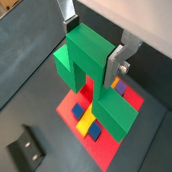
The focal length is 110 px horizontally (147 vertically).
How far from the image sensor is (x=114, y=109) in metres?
0.152

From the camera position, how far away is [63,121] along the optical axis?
434 mm

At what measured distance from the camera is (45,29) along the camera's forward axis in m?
0.528

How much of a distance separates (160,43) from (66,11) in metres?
0.110

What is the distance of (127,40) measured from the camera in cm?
9.4

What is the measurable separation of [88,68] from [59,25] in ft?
1.629

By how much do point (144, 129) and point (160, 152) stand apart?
0.072 m

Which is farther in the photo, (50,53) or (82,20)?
(50,53)

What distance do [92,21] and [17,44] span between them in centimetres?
35.3

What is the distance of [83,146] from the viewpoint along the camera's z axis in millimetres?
398

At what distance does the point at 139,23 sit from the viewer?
0.065 meters

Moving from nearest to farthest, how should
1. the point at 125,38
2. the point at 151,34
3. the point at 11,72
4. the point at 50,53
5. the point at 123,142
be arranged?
the point at 151,34
the point at 125,38
the point at 123,142
the point at 11,72
the point at 50,53

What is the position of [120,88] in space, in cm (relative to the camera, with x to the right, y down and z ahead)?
(11.9, 0.6, 34.1)

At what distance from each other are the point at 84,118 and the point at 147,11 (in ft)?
1.026

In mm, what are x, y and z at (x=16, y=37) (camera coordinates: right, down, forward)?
(-309, -167, 474)

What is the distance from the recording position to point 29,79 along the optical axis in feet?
1.684

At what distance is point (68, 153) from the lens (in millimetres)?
395

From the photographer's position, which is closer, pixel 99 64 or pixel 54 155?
pixel 99 64

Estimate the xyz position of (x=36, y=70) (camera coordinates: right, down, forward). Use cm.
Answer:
(-24.0, -5.9, 52.8)

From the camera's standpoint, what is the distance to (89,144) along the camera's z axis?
1.142 feet

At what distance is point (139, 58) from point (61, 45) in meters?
0.381

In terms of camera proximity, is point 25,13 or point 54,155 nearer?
point 54,155

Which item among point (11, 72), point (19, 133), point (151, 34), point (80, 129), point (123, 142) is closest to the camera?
point (151, 34)
